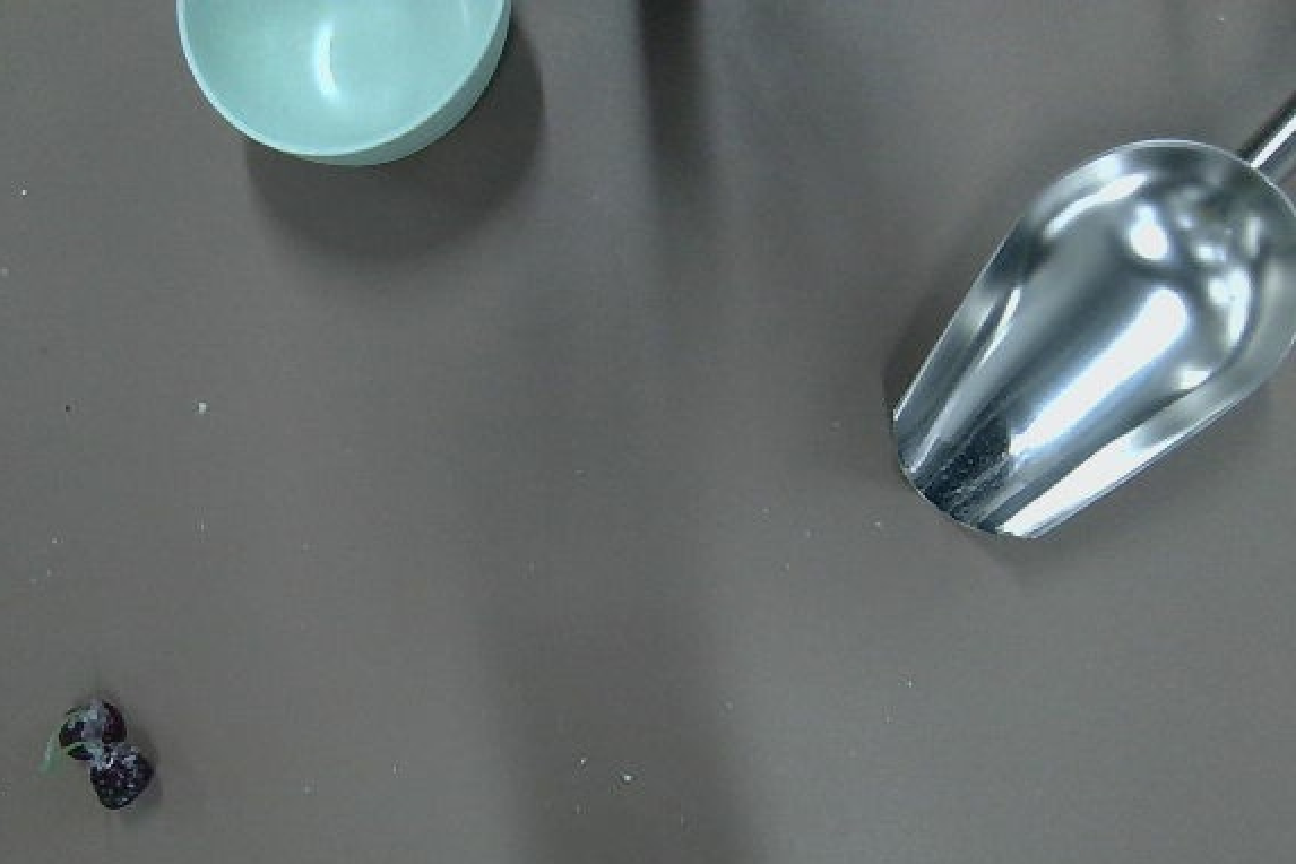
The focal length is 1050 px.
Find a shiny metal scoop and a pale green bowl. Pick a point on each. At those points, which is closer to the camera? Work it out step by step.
Shiny metal scoop: pixel (1084, 340), depth ≈ 37.1 cm
Pale green bowl: pixel (342, 68), depth ≈ 44.7 cm
Comparison: 37.1 < 44.7
Closer: shiny metal scoop
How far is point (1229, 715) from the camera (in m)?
0.384
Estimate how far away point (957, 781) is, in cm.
40.2
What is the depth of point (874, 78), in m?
0.410
